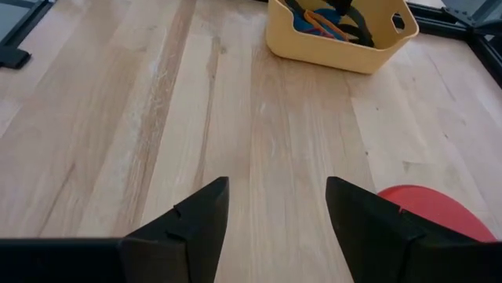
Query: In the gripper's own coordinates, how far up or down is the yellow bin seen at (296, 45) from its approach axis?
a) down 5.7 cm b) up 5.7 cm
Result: b
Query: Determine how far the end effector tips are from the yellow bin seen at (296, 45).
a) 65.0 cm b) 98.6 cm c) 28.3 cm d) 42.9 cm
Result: c
